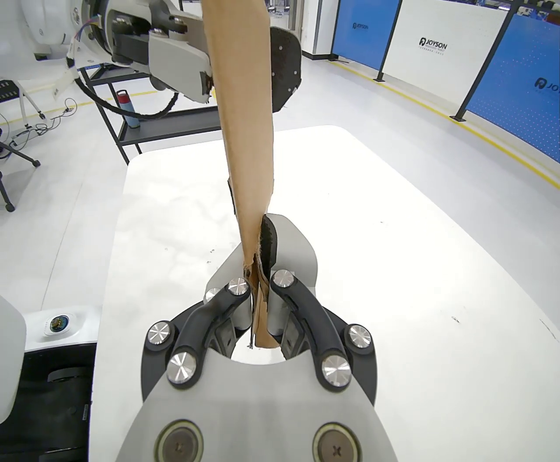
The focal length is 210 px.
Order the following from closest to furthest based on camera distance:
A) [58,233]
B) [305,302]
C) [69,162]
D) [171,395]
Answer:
[171,395]
[305,302]
[58,233]
[69,162]

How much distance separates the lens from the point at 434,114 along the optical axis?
2161mm

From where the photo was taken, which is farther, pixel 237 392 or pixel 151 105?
pixel 151 105

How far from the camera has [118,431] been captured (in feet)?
0.649

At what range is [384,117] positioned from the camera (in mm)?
2115

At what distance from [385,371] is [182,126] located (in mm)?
1432

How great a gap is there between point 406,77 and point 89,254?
367.9cm

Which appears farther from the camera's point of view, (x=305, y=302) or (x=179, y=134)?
(x=179, y=134)

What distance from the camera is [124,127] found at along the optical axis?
4.063 ft

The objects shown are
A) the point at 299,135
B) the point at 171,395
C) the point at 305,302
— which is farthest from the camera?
the point at 299,135

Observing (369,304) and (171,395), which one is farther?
(369,304)

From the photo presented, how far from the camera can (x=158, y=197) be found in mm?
421

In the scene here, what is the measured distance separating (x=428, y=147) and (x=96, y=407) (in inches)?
95.24

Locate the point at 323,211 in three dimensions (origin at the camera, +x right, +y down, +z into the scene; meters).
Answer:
(0.109, -0.027, 0.386)

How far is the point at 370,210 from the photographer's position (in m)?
0.385

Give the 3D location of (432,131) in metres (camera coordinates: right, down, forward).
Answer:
(1.672, -0.945, 1.918)

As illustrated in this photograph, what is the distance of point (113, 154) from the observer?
1.637 m

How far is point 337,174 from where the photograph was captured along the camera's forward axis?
1.495 ft

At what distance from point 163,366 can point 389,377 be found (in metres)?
0.266

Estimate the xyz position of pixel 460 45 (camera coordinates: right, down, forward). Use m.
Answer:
(2.001, -1.835, 1.793)

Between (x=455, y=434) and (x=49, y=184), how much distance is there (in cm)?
214.4

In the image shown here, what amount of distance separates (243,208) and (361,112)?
2653mm

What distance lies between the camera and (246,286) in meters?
0.085
